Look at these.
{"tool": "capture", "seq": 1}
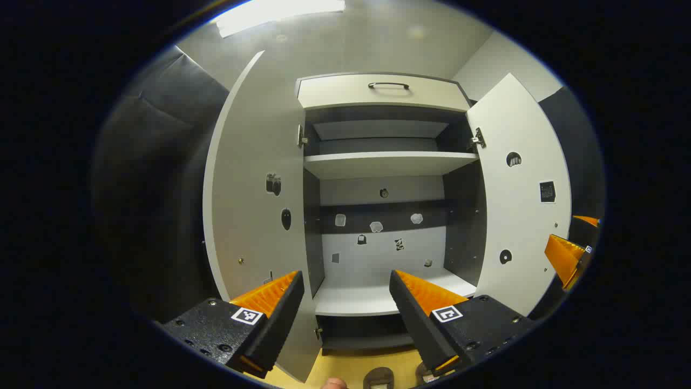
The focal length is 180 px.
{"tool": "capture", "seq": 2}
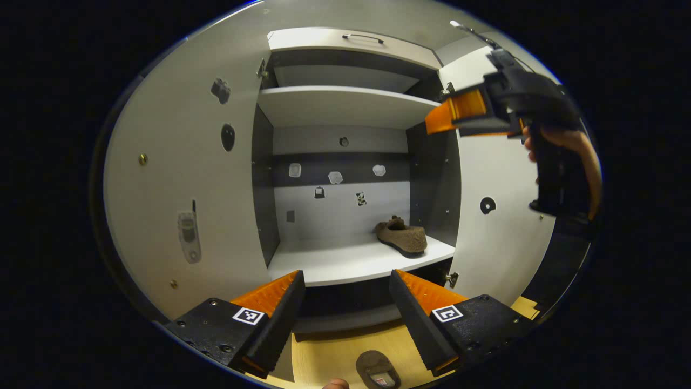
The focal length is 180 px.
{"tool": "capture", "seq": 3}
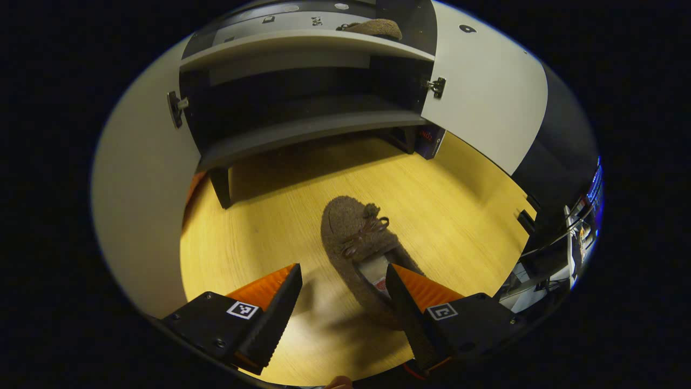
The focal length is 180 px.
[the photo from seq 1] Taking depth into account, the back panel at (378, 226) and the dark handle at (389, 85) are 525 mm apart.
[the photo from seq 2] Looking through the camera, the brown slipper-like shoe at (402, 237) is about 389 mm away.
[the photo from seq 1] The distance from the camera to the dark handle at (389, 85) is 366 mm.
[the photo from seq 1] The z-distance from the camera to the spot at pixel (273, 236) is 225 mm.
